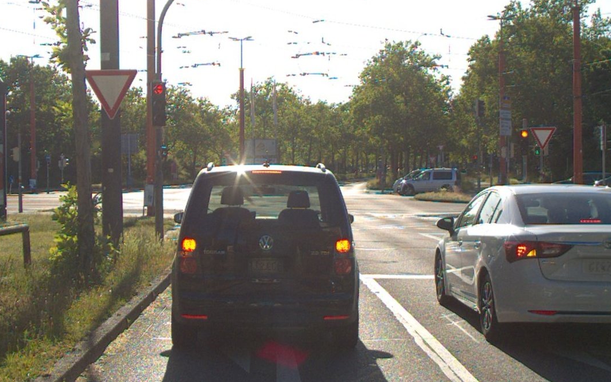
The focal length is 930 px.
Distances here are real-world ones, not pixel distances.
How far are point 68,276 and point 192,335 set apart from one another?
11.7 feet

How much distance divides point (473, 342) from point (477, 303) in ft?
3.92

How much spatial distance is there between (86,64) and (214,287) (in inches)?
211

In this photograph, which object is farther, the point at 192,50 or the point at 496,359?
the point at 192,50

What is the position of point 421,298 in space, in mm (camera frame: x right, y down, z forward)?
(1490, 1317, 12055)

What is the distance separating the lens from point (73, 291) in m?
9.55

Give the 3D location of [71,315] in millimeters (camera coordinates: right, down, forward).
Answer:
(-2198, 1110, 8668)

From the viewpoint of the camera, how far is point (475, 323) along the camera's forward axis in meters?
10.1

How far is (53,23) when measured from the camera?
39.8 ft

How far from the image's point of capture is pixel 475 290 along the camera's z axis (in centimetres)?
1012

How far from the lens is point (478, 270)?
975 cm

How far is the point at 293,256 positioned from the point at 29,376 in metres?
2.56

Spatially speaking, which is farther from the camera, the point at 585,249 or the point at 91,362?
the point at 585,249

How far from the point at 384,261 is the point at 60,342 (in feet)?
34.2

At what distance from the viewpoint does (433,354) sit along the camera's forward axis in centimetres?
819

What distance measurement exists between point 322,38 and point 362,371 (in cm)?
3000

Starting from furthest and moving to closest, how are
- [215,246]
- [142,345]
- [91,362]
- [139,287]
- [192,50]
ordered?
[192,50] → [139,287] → [142,345] → [215,246] → [91,362]

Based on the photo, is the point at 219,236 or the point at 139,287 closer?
the point at 219,236

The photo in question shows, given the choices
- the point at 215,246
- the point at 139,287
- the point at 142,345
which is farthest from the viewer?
the point at 139,287

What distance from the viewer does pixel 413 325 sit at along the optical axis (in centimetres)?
992

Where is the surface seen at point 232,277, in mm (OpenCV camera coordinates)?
(-636, 715, 8069)

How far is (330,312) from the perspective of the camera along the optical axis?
317 inches

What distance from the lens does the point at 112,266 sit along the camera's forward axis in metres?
12.1
